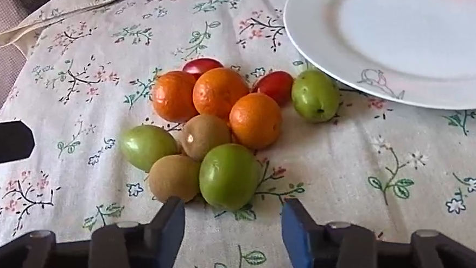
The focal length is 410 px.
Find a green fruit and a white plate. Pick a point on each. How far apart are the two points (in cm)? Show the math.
Green fruit: at (229, 169), depth ≈ 19.3 cm
White plate: at (410, 44), depth ≈ 24.6 cm
Offset in the image plane ≈ 13.9 cm
Depth offset = 24.6 - 19.3 = 5.3 cm
Total distance = √(offset in the image plane² + depth offset²) = √(13.9² + 5.3²) = 14.9 cm
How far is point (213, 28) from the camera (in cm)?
32.8
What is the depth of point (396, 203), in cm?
17.7
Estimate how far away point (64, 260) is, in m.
0.085
